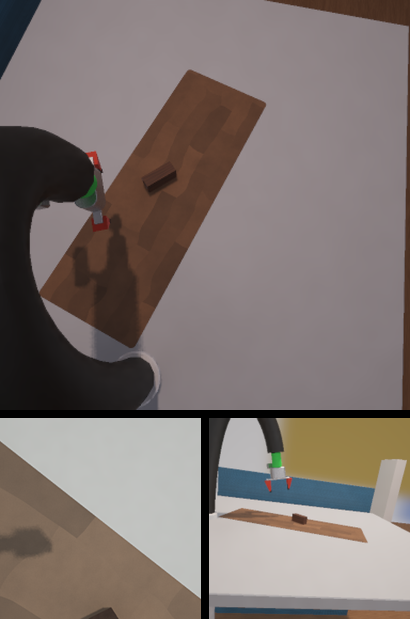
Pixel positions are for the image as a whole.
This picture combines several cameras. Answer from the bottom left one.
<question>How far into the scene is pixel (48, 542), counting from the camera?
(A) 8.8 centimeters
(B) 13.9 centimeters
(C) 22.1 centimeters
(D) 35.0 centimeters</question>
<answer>C</answer>
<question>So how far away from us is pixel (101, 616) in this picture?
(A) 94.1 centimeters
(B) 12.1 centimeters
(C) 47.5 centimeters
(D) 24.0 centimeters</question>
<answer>D</answer>
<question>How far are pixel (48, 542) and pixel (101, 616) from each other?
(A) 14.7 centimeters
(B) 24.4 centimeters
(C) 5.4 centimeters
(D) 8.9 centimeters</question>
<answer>D</answer>
